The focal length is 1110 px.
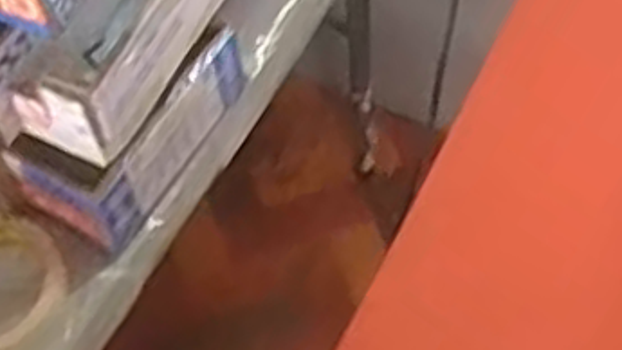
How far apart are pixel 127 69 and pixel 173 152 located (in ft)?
0.358

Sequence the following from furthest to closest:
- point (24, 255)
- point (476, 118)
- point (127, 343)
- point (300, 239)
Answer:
point (300, 239), point (127, 343), point (24, 255), point (476, 118)

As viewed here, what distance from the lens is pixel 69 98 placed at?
608 millimetres

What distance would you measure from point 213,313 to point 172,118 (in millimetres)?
860

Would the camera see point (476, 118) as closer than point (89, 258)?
Yes

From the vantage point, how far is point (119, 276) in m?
0.734

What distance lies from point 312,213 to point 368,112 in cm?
27.9

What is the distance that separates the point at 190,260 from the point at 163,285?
59 mm

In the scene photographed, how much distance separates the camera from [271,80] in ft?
2.708

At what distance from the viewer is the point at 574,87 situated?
608 millimetres

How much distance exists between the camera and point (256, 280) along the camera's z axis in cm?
159.1

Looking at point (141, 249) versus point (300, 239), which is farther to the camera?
point (300, 239)

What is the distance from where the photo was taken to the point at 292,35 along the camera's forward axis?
835 mm

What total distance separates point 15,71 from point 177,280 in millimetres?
907

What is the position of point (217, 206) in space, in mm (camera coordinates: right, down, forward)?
(-136, 46, 1609)

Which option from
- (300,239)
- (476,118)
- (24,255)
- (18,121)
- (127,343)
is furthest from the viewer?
(300,239)

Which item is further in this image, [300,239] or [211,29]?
[300,239]

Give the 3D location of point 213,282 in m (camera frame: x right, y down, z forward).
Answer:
(-0.137, 0.151, 1.553)

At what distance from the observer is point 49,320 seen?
0.704m

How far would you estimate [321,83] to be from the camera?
1.756 meters

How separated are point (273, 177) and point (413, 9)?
0.425m

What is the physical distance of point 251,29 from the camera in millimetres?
810

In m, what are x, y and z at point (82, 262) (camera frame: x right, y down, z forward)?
(-0.150, 0.057, 0.725)
